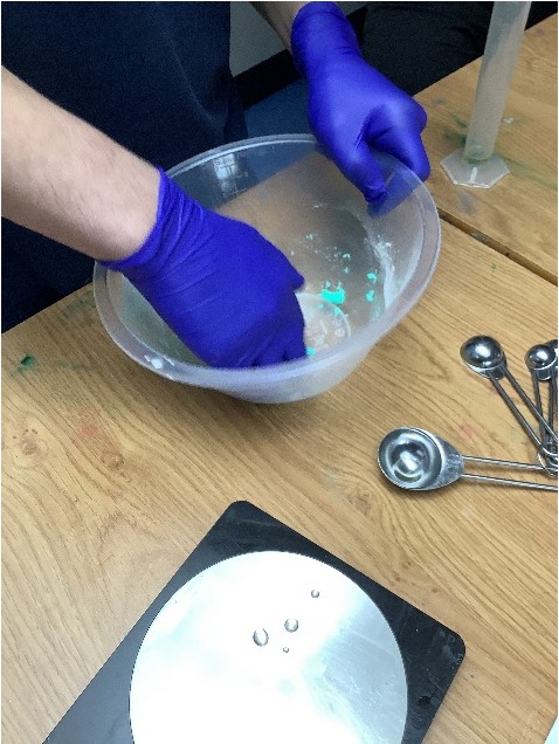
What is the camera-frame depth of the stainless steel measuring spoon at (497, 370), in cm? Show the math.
Opposite edges: (466, 340), (557, 448)
Real size across the line of sight ≈ 12.1 cm
Apparent size = √((557 − 466)² + (448 − 340)²) = 141 px
Focal length ≈ 670 px
Distance = focal length × real size / apparent size = 670 × 12.1 / 141 = 57.5 cm
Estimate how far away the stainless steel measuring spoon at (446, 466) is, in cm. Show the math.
Opposite edges: (378, 466), (556, 467)
Real size across the line of sight ≈ 13.9 cm
Apparent size = √((556 − 378)² + (467 − 466)²) = 178 px
Distance = focal length × real size / apparent size = 670 × 13.9 / 178 = 52.3 cm
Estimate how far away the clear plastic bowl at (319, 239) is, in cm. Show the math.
Opposite edges: (95, 267), (437, 267)
Real size across the line of sight ≈ 33.7 cm
Apparent size = 437 − 95 = 342 px
Distance = focal length × real size / apparent size = 670 × 33.7 / 342 = 66.0 cm
